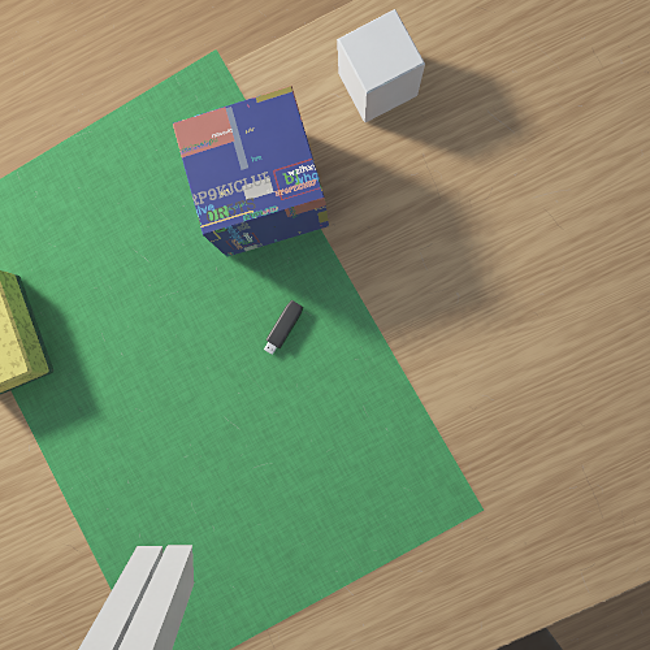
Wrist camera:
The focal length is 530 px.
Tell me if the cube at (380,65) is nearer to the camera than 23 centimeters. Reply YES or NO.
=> NO
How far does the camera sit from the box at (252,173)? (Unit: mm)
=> Approximately 354 millimeters.
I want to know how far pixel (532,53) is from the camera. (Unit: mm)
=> That's 424 millimeters.
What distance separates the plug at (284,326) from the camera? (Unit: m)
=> Estimated at 0.407 meters.
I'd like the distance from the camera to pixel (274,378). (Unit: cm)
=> That's 41.2 centimeters.
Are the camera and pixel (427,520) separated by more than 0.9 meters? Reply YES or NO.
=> NO
